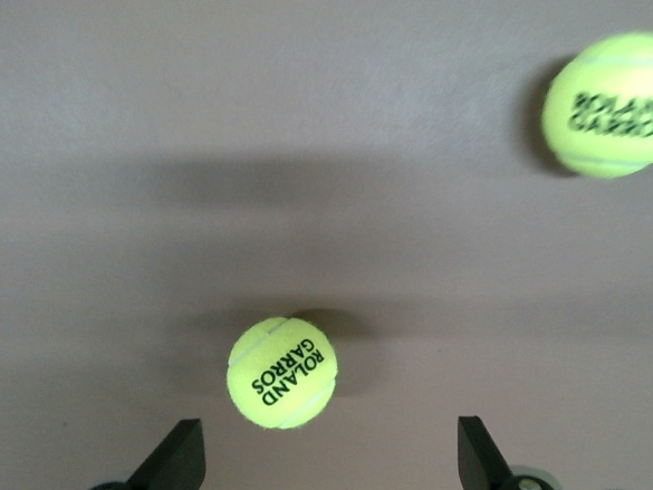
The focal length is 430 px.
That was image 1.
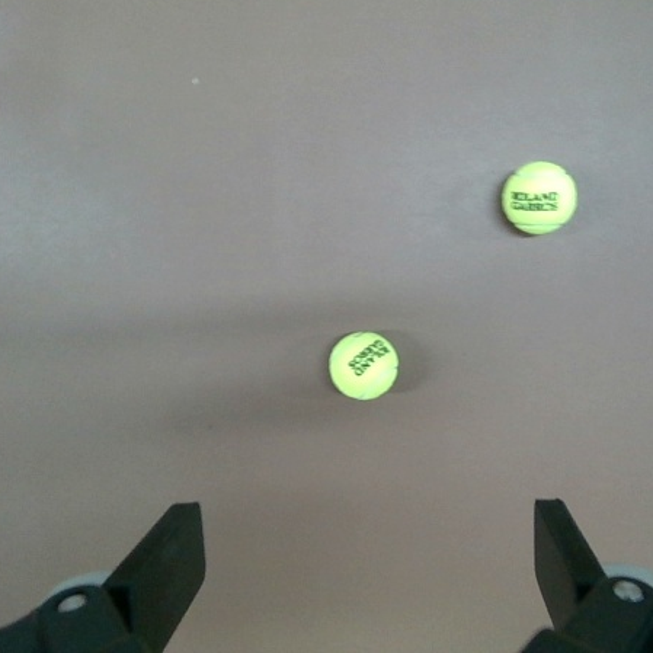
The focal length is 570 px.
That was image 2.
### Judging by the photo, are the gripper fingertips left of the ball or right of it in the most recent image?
Left

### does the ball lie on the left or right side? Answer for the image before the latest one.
Right

